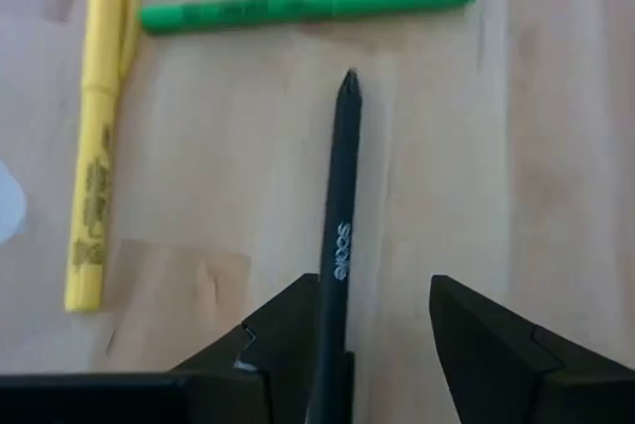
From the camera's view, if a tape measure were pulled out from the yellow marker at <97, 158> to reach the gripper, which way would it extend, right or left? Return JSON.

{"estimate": "right"}

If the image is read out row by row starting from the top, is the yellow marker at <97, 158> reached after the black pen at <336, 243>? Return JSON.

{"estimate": "no"}

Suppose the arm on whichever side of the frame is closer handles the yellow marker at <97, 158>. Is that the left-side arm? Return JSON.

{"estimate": "yes"}

